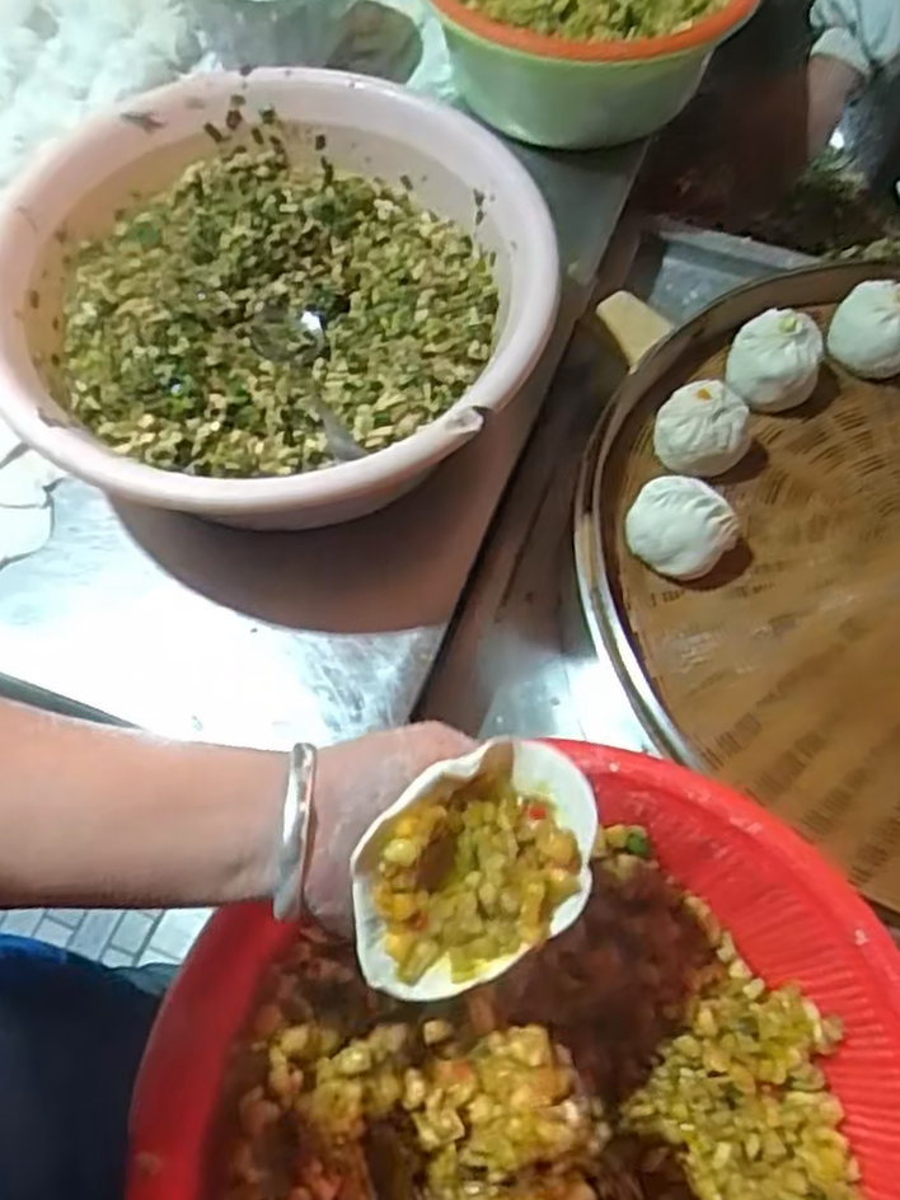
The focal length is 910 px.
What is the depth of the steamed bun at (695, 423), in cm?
61.8
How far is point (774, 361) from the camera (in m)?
0.619
